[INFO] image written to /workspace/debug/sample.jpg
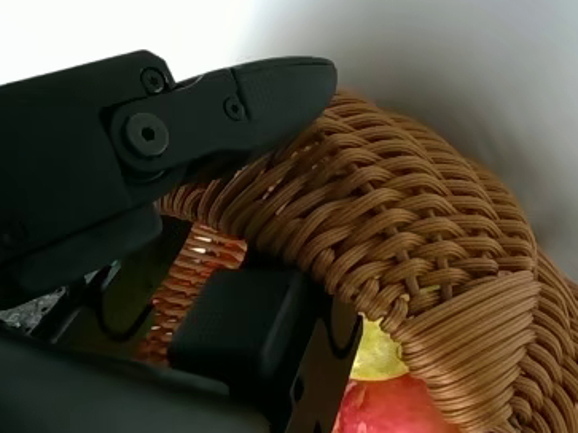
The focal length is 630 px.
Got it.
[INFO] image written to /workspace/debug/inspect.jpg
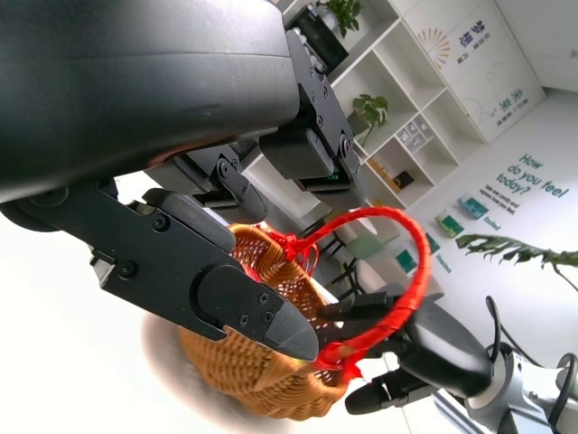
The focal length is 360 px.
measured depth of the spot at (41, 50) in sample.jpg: 29.3 cm
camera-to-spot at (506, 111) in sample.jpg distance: 19.0 cm
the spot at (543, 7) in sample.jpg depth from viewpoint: 16.5 cm
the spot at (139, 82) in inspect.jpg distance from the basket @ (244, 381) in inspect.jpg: 26.1 cm
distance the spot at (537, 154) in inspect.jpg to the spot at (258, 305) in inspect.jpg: 360.3 cm
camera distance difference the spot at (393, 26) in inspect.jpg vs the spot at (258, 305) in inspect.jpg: 287.1 cm
